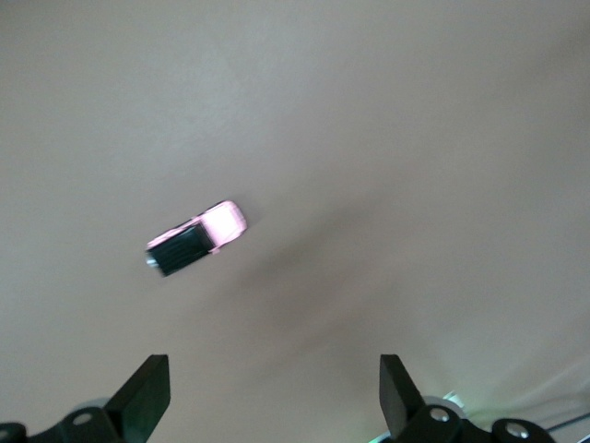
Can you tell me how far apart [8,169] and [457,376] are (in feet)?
2.404

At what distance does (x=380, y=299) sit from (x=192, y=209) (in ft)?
1.018

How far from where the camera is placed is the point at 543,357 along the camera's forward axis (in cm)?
61.0

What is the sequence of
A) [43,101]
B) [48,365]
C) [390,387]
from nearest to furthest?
[390,387]
[43,101]
[48,365]

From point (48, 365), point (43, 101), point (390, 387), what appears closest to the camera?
point (390, 387)

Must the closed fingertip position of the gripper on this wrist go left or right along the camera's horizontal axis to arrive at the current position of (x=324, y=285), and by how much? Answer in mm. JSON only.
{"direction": "right", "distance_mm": 51}

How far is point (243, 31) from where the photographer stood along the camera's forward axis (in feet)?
1.463

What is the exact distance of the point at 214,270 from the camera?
0.514 metres

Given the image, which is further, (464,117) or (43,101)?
(464,117)

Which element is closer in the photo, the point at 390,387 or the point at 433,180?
the point at 390,387

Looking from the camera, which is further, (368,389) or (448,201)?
(368,389)

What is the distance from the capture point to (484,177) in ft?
1.718

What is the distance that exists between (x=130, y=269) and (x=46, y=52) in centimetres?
28.8

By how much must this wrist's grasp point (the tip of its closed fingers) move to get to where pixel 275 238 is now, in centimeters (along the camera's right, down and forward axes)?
(-2.2, -4.4, 34.8)

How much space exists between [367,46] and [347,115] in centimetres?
9.1

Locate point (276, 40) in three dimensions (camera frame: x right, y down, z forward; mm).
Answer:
(-28, -236, 452)

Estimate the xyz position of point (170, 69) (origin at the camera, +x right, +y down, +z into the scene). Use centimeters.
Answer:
(-16.1, -19.6, 44.7)

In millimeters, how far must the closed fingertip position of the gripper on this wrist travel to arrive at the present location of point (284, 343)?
405

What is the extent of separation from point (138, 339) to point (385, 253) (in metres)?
0.387

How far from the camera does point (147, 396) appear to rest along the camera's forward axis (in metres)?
0.129

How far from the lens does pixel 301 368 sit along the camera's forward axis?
564mm

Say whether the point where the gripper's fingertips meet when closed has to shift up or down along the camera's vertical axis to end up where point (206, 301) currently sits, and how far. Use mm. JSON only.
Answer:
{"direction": "down", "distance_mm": 49}

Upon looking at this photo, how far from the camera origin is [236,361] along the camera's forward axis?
549 mm

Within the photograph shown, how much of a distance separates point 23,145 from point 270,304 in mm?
386

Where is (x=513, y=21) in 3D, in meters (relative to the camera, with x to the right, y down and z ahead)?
(0.290, -0.275, 0.478)

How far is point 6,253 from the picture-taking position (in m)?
0.476

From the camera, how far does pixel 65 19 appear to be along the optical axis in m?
0.422
